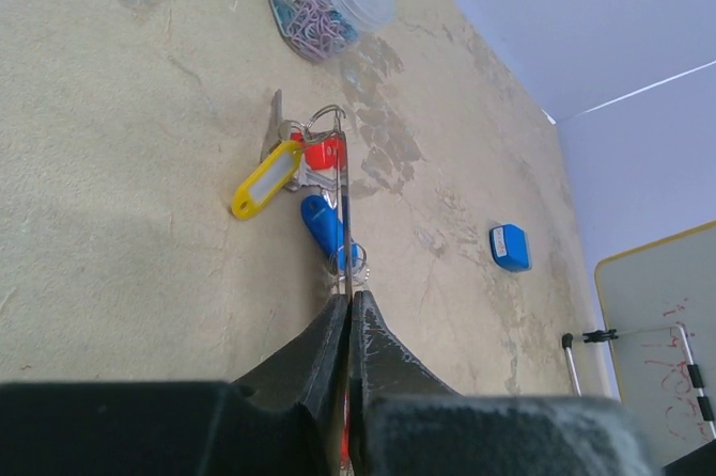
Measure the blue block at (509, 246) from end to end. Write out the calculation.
True span ≈ 4.9 cm
Endpoints: (506, 225), (513, 271)
Span in pixels = √((513 − 506)² + (271 − 225)²) = 47 px
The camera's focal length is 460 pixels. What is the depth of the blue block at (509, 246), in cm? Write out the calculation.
Distance = focal length × true span / span in pixels = 460 × 4.9 / 47 = 48.0 cm
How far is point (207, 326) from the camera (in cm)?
19.6
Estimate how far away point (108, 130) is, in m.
0.183
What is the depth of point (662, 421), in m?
0.552
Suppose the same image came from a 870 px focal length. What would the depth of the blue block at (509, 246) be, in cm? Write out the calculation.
Distance = focal length × true span / span in pixels = 870 × 4.9 / 47 = 90.7 cm
